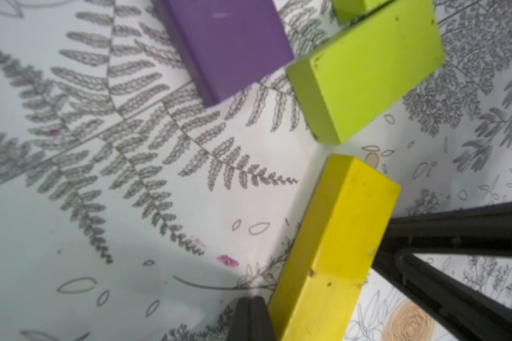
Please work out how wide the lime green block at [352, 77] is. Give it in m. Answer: 0.030
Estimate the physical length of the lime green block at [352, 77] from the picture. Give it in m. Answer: 0.061
